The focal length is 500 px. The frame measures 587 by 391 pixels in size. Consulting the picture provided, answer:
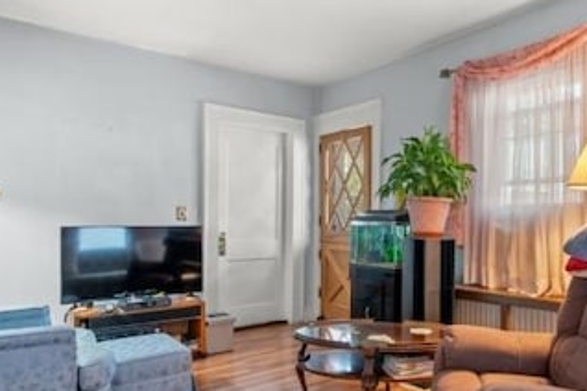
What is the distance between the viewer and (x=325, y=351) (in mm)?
3319

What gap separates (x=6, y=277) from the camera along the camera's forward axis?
416 centimetres

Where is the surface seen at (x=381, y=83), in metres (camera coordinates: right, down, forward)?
(0.84, -1.03, 4.64)

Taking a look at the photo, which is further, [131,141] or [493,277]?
[131,141]

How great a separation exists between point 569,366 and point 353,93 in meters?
3.67

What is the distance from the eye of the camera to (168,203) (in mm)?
4778

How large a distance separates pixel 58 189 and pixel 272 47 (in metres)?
1.98

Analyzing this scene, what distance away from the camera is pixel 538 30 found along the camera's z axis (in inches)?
122

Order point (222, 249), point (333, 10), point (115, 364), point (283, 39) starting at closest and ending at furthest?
point (115, 364), point (333, 10), point (283, 39), point (222, 249)

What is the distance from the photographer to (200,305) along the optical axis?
4311 mm

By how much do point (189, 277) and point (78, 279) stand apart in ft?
2.50

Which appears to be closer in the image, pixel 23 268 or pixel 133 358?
pixel 133 358

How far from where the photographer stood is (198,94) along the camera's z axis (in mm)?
4939

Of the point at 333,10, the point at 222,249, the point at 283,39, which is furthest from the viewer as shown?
the point at 222,249

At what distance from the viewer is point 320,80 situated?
5.31 metres

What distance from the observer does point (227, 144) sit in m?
5.13

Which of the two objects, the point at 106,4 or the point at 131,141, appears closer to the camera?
the point at 106,4

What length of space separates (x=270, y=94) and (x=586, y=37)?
3.23m

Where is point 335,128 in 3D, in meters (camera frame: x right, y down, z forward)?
(0.46, -0.68, 5.22)

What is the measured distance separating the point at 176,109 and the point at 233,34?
101 centimetres

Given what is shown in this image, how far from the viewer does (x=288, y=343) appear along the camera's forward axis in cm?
454

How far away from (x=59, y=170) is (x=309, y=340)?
8.57ft

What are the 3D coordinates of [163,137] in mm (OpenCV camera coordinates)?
(-1058, -494, 4771)
